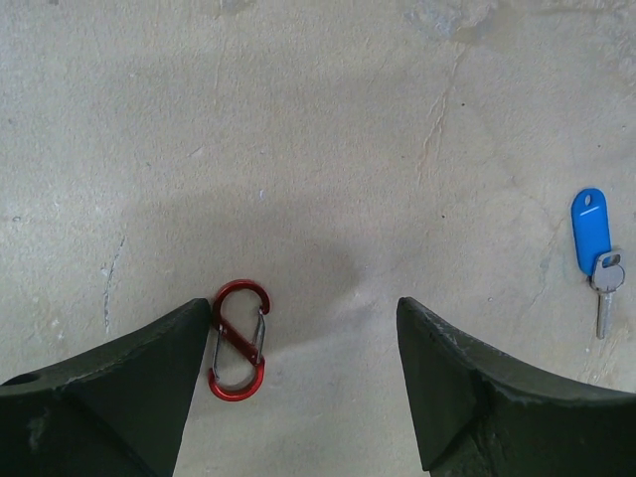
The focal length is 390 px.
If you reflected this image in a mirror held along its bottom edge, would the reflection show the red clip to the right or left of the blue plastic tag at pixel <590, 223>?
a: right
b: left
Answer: b: left
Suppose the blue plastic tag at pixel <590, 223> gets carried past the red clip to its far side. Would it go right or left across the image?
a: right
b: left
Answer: b: left
